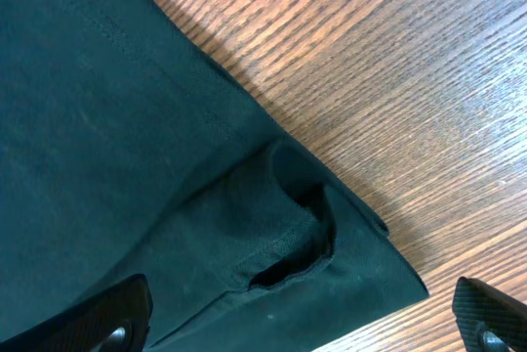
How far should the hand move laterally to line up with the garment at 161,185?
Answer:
0.07 m left
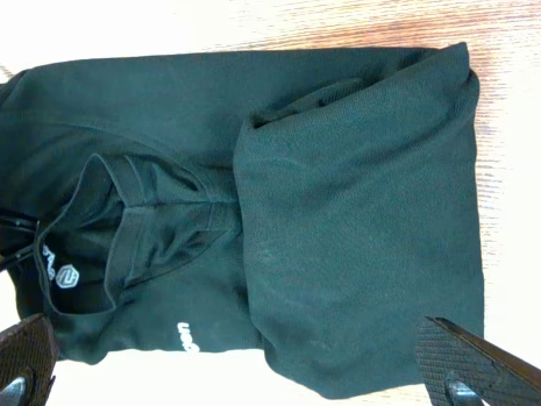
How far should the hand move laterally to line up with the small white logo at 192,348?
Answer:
0.04 m left
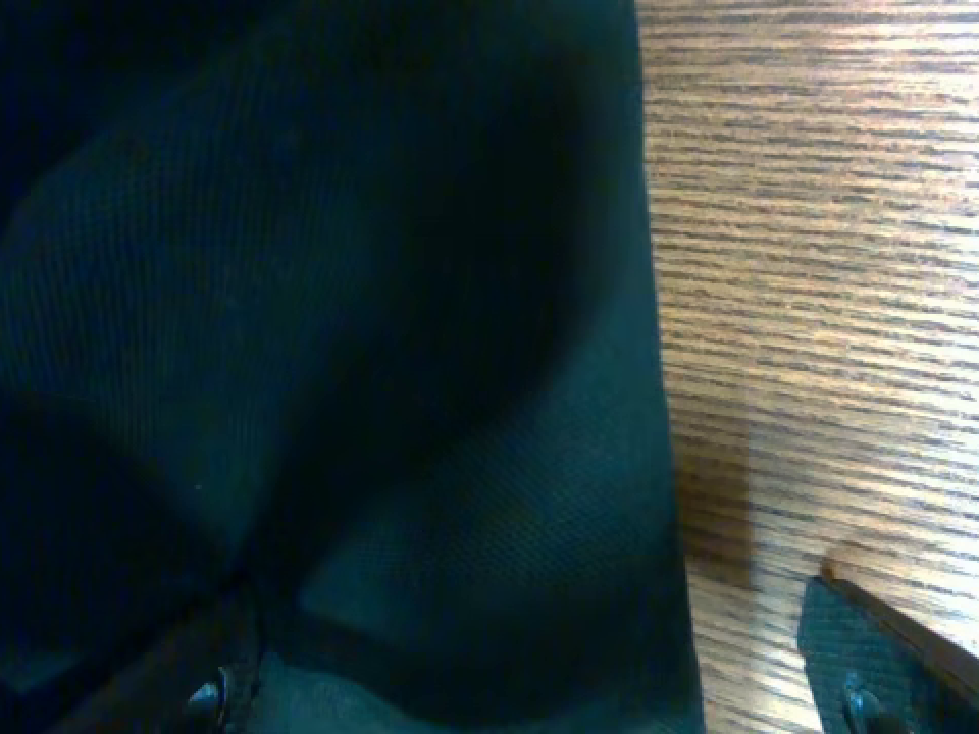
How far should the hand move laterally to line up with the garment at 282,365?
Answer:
0.04 m left
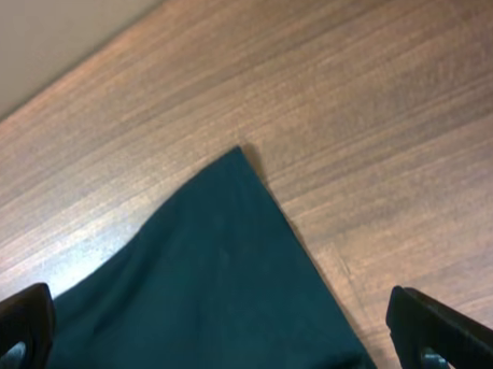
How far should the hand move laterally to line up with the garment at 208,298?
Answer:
0.02 m left
